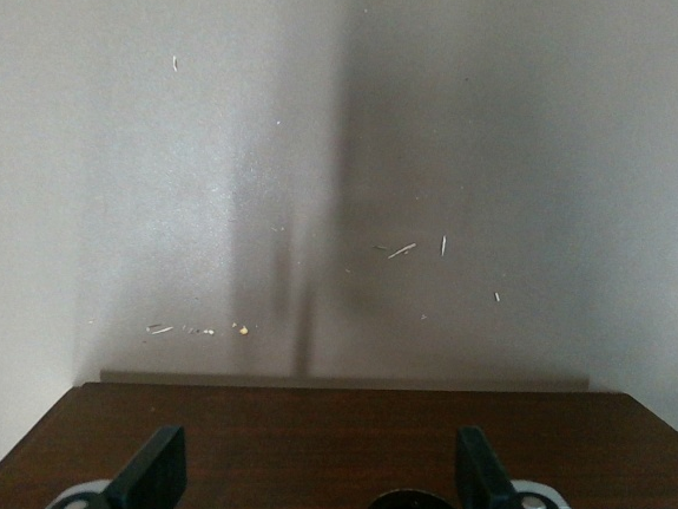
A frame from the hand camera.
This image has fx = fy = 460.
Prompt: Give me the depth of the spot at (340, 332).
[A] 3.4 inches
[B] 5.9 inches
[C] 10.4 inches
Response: [C] 10.4 inches

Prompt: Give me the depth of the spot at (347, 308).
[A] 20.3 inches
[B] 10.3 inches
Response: [B] 10.3 inches

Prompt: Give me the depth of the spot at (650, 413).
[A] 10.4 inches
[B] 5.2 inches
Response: [A] 10.4 inches

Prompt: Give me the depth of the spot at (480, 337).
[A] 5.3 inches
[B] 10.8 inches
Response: [B] 10.8 inches

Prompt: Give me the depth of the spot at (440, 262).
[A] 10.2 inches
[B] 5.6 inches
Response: [A] 10.2 inches

